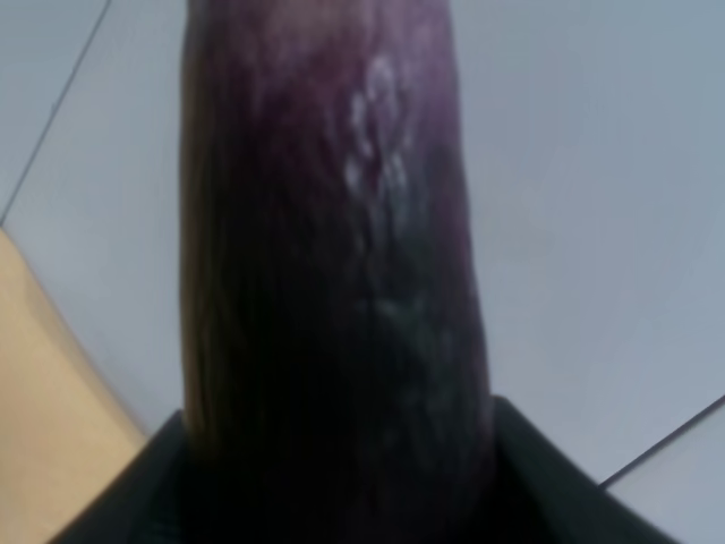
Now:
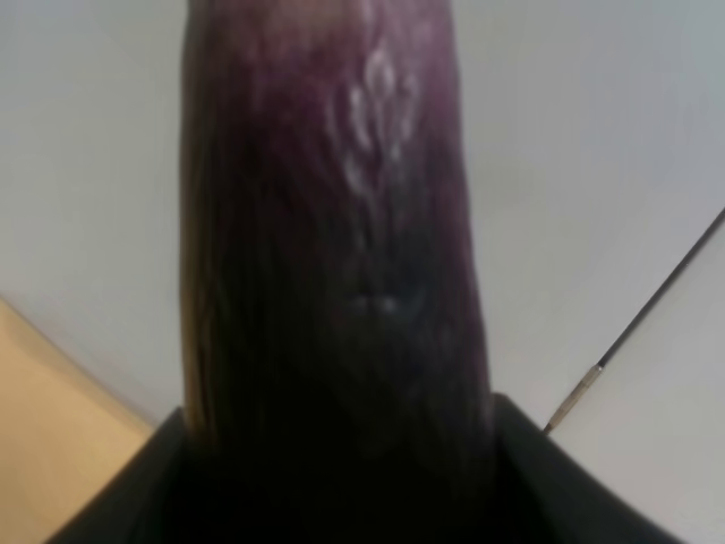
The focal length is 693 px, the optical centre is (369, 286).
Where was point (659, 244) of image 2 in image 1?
[688, 387]
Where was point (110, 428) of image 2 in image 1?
[100, 424]
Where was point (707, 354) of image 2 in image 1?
[707, 503]
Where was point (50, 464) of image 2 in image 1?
[35, 444]
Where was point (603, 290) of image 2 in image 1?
[623, 416]
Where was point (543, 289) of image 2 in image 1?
[565, 400]
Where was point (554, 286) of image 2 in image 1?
[577, 400]
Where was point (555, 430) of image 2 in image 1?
hidden
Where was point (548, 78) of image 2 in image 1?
[623, 208]
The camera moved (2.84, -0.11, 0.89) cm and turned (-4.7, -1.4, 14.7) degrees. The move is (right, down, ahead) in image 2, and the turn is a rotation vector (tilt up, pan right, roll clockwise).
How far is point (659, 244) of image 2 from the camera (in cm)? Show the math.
In image 1: (688, 387)
Lens distortion: small
With the camera's turn undone = (688, 387) rotated by (4.7, 1.4, -14.7) degrees = (715, 244)
Parallax in x = 715 - 659 = 56 px
Pixels from centre = 715 - 369 = 346 px
Depth = (focal length · move right - pixels from centre · move ahead) / parallax = (693 · 2.84 - 346 · 0.89) / 56 = (1968.12 - 307.94) / 56 = 1660.18 / 56 = 29.6 cm
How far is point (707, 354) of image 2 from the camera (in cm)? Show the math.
In image 1: (707, 503)
Lens distortion: small
With the camera's turn undone = (707, 503) rotated by (4.7, 1.4, -14.7) degrees = (759, 351)
Parallax in x = 759 - 707 = 52 px
Pixels from centre = 759 - 369 = 390 px
Depth = (focal length · move right - pixels from centre · move ahead) / parallax = (693 · 2.84 - 390 · 0.89) / 52 = (1968.12 - 347.1) / 52 = 1621.02 / 52 = 31.2 cm
